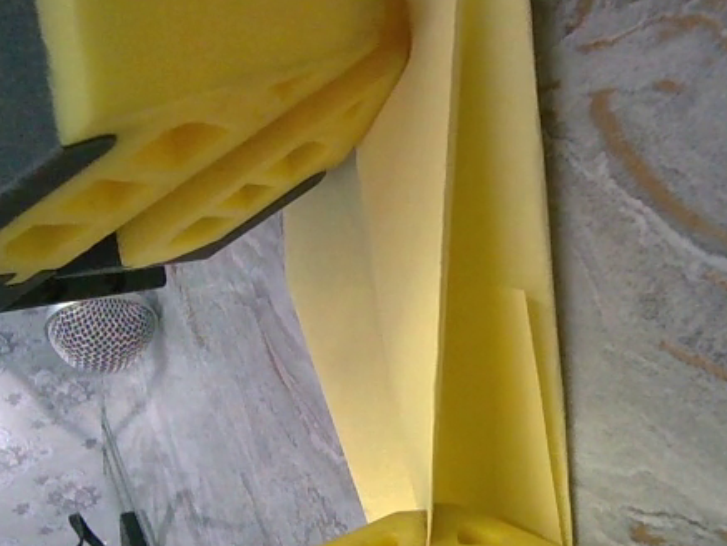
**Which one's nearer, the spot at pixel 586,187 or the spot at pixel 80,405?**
spot at pixel 586,187

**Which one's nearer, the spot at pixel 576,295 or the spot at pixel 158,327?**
spot at pixel 576,295

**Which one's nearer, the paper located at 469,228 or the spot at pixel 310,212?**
paper located at 469,228

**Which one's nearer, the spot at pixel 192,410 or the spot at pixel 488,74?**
spot at pixel 488,74

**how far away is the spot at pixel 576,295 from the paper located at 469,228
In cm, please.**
1.9

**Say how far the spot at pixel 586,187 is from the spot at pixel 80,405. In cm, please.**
70.1

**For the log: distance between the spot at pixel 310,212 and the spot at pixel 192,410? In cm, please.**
17.4

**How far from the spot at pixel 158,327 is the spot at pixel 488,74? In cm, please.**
29.7

